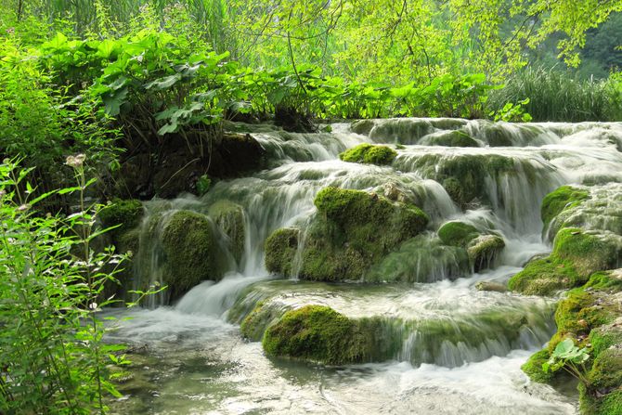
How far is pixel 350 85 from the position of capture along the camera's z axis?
1132cm

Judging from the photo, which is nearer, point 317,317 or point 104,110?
point 317,317

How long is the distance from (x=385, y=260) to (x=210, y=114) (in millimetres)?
3025

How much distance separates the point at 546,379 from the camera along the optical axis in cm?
395

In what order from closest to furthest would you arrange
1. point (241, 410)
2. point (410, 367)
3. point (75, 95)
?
point (241, 410), point (410, 367), point (75, 95)

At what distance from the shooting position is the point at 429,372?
14.1ft

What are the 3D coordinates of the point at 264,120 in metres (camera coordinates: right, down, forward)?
(-0.83, -1.54, 10.50)

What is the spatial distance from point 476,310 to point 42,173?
5150 millimetres

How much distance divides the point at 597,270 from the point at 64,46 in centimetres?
672

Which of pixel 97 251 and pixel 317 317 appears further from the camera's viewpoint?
pixel 97 251

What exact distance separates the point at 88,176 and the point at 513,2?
29.4ft

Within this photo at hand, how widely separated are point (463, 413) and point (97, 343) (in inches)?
87.6

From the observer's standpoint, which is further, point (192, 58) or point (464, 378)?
point (192, 58)

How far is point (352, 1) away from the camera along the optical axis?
6477 millimetres

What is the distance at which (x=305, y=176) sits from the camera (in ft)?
25.7

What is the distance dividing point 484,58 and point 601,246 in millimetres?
6943

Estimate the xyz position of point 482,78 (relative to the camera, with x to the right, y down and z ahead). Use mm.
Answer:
(3482, -2623, 12109)

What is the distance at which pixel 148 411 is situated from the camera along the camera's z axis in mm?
3660

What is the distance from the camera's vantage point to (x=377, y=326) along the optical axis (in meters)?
4.78

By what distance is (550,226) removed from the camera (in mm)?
6609

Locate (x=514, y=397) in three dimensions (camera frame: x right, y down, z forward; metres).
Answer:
(1.29, 1.20, 3.77)

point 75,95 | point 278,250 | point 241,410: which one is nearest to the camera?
point 241,410

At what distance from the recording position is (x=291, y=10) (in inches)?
239
